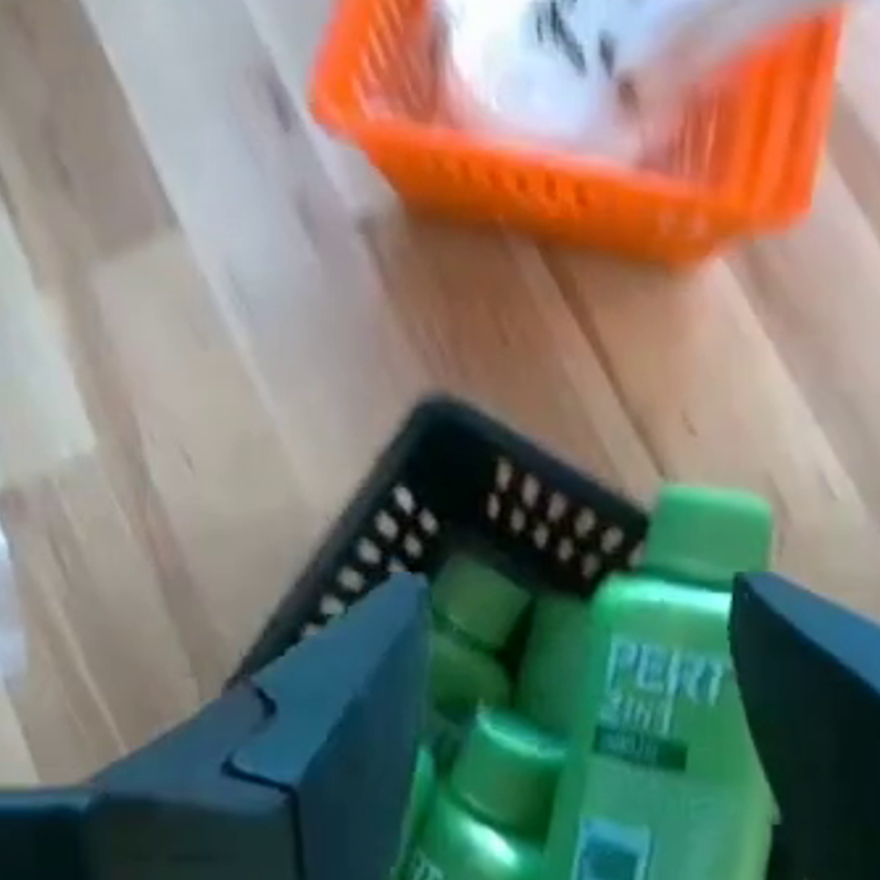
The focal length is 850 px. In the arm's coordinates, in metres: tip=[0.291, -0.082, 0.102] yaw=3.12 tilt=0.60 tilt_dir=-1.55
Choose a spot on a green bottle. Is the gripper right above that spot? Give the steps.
Green bottle: at (657, 720)
Where the gripper would land: (578, 617)
Error right in the image ≈ 0.012 m
Error up in the image ≈ -0.018 m
Image right, in the arm's axes = (cos(yaw), sin(yaw)) = (cos(3.12), sin(3.12)) = (-1.000, 0.022)
Image up, in the arm's axes = (-sin(yaw), cos(yaw)) = (-0.022, -1.000)
Move = error right * image right + error up * image up = 0.012 * (-1.000, 0.022) + (-0.018) * (-0.022, -1.000) = (-0.012, 0.018) m
Target = tip + move = (0.291, -0.082) + (-0.012, 0.018) = (0.279, -0.064) m
Distance to move = sqrt((-0.012)^2 + 0.018^2) = 0.022 m
Lined up (within 0.02 m)? 0.022 >= 0.02, so no
